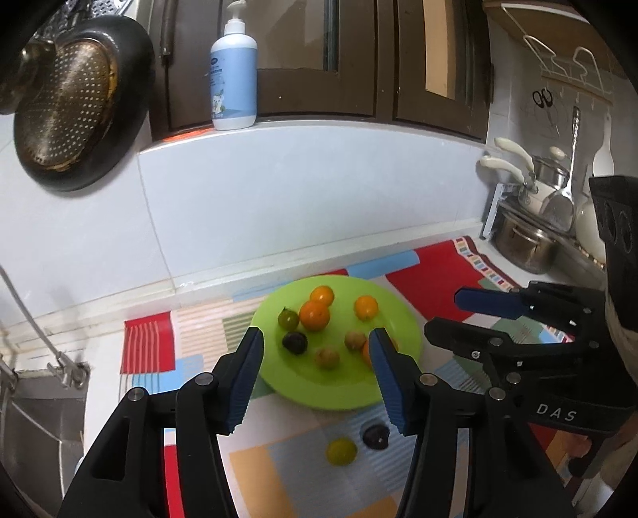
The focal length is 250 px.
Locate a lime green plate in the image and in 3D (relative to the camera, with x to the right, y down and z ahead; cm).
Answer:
[319,383], at (0.3, 12.5, 25.0)

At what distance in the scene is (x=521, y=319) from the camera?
317mm

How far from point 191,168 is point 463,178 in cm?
51.4

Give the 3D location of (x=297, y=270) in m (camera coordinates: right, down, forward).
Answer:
(-0.029, 0.000, 0.378)

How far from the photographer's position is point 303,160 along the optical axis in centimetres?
30.0

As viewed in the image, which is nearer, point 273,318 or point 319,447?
point 319,447

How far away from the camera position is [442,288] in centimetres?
39.2

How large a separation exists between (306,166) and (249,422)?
1.040 ft

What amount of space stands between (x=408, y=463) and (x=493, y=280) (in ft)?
1.307

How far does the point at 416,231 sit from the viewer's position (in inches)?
17.99

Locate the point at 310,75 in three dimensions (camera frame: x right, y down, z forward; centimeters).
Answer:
(-0.9, -29.7, 28.6)

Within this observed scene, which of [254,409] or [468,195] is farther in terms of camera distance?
[468,195]

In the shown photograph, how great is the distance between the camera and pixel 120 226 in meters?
0.240

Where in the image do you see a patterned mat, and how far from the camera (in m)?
(431, 270), 0.427 m

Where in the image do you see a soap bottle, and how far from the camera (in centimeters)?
(235, 75), 20.7 centimeters

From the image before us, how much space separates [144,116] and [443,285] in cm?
51.0

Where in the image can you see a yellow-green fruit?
(341, 451)

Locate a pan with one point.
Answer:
(76,104)

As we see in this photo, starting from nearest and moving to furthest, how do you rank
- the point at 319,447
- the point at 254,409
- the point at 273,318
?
the point at 319,447, the point at 254,409, the point at 273,318

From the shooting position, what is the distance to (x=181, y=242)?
0.292 metres

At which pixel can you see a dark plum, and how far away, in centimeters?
(376, 436), 18.5 centimeters

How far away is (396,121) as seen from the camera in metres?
0.379

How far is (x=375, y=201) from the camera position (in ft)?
1.260
